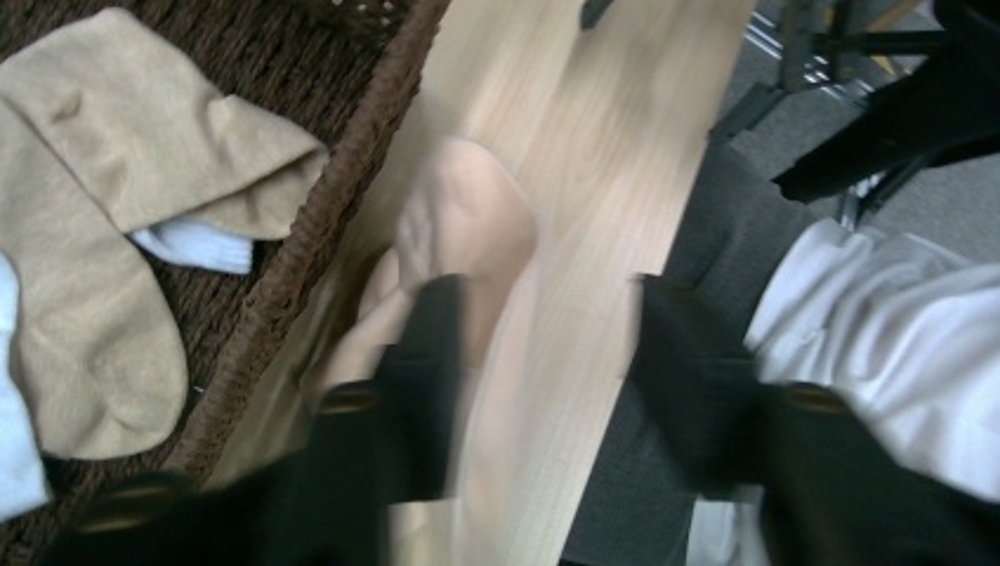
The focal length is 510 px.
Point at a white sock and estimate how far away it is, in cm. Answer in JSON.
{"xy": [182, 241], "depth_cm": 22.0}
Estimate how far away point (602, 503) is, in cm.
36.5
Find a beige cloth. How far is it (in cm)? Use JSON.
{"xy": [133, 149], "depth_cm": 21.1}
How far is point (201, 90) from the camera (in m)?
0.21
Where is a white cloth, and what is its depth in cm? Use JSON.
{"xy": [876, 324], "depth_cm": 33.9}
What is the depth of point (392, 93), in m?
0.16
